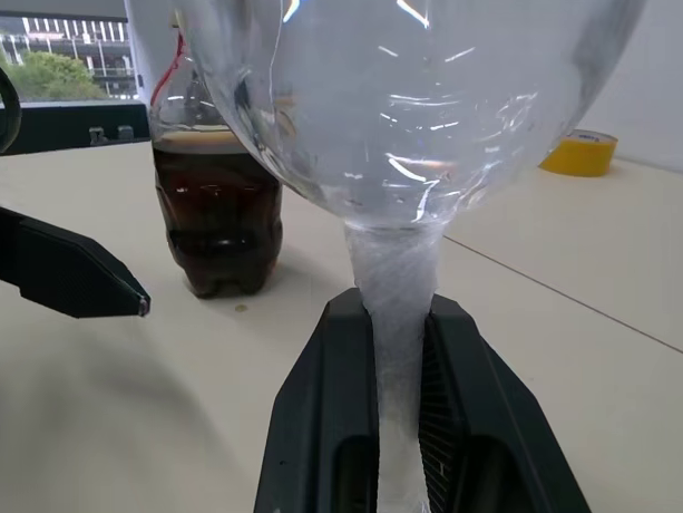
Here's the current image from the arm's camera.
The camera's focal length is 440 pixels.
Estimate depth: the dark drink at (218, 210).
238 millimeters.
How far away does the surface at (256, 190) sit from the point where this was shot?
242 millimeters.
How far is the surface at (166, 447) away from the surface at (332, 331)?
140 millimeters.
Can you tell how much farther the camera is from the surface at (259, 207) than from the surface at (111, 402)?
49 millimeters.
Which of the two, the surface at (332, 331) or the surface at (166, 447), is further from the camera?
The surface at (166, 447).
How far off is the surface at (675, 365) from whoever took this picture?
227 millimeters.
